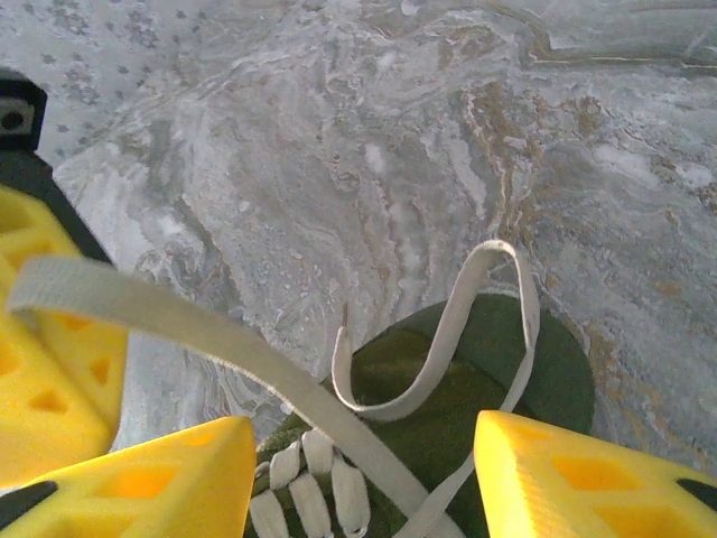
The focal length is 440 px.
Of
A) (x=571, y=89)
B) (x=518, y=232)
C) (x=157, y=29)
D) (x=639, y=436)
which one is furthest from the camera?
(x=157, y=29)

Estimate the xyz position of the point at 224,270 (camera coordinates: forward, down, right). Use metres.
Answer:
(0.325, 0.001, -0.100)

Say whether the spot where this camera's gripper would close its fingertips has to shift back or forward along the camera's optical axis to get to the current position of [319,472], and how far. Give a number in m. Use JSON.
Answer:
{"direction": "forward", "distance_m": 0.057}

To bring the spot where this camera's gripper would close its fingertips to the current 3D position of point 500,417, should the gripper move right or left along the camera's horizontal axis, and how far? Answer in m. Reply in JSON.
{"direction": "right", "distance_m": 0.027}

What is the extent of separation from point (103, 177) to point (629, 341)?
525 mm

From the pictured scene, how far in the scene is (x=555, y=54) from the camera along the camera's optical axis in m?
0.29

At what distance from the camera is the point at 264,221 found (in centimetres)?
33.3

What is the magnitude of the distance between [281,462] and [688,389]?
16.0 centimetres

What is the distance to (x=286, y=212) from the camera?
0.33 metres

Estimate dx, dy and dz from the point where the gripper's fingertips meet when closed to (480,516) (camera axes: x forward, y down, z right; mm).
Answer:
(47, 44, 38)

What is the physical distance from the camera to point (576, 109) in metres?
0.26

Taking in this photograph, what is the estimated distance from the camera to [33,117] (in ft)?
0.43

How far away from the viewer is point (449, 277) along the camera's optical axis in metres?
0.24

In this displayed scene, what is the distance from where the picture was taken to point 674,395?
17.3 centimetres

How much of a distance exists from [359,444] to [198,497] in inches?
2.98

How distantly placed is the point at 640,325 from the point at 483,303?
0.07 m

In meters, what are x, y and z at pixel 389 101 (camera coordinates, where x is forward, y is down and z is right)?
(0.341, -0.131, 0.023)

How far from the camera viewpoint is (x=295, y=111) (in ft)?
1.28

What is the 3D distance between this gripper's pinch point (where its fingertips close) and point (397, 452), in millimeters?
74

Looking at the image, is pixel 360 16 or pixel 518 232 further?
pixel 360 16

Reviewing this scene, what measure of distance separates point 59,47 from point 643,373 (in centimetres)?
70.6

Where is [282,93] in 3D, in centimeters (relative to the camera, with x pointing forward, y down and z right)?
(41.5, -16.8, -7.3)

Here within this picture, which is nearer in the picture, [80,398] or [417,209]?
[80,398]

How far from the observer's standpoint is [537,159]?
0.839 ft

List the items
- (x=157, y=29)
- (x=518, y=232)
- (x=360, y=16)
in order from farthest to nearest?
(x=157, y=29)
(x=360, y=16)
(x=518, y=232)

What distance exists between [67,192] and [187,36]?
0.894 ft
